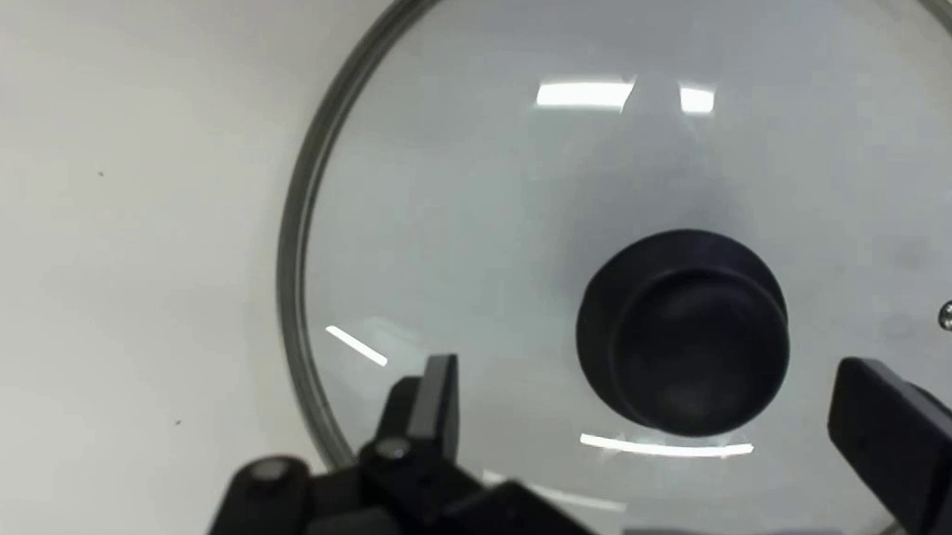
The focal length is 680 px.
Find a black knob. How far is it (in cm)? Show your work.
Position in the image: (681, 327)
Opposite edges: (577, 332), (787, 332)
Apparent size = 787 - 577 = 210 px
Real size ≈ 5.7 cm
Distance = focal length · real size / apparent size = 680 · 5.7 / 210 = 18.5 cm
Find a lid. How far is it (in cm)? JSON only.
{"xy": [677, 182], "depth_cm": 22.3}
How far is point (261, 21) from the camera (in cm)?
21.9
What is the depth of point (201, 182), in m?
0.230
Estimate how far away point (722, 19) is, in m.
0.211
